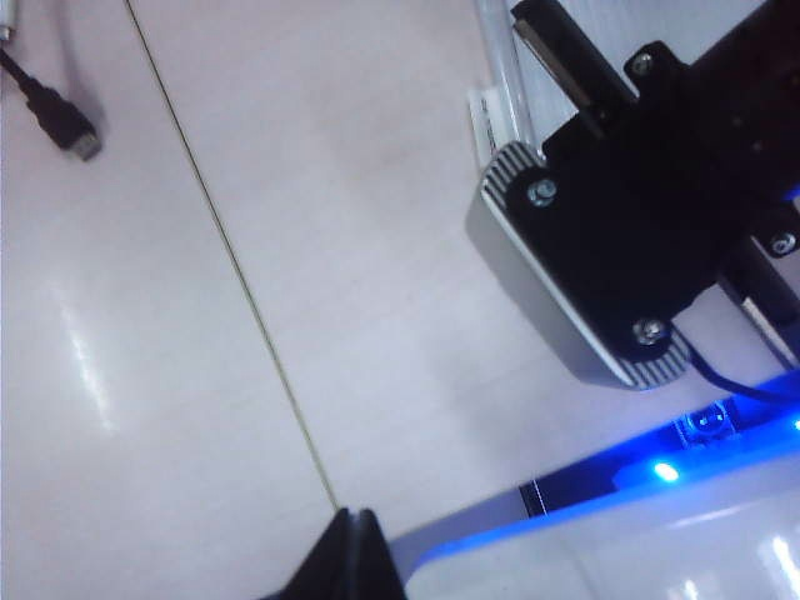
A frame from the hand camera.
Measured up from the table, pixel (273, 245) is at 0cm.
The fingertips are 19cm off the table.
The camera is 29cm above the table.
